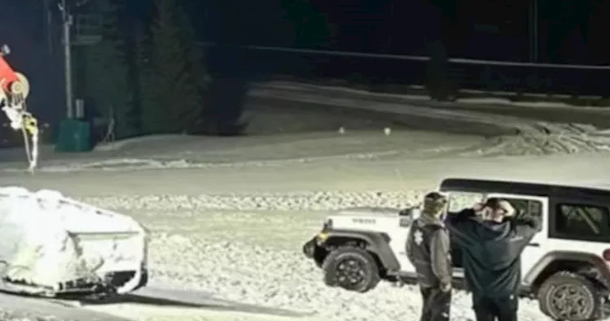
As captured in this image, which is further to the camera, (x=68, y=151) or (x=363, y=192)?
(x=68, y=151)

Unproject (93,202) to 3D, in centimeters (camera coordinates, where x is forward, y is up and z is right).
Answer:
(2887, -76, -386)

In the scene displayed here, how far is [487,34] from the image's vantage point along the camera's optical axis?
204ft

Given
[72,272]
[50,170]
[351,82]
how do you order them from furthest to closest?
[351,82] → [50,170] → [72,272]

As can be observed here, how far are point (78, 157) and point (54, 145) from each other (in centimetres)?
317

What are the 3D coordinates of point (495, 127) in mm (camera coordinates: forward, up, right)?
(43877, 915, 5223)

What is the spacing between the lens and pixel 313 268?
20.7 metres

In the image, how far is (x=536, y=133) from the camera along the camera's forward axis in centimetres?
4210

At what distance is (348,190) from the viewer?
3092cm

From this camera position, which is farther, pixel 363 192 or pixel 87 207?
pixel 363 192

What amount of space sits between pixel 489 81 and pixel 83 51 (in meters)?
14.7

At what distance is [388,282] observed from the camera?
19.0 meters

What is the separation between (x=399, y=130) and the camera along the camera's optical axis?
143ft

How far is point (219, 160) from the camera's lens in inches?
1499

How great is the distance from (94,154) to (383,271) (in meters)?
22.6

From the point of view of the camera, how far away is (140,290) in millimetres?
17998

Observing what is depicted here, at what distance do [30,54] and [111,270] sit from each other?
1153 inches

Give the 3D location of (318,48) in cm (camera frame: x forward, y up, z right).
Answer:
(6435, 454, 55)

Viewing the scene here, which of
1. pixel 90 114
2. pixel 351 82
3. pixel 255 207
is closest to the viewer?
pixel 255 207

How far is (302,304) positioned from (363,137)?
2390cm

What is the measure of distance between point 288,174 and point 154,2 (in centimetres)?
1614

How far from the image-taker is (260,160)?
38.0 metres

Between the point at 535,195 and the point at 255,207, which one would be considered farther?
the point at 255,207
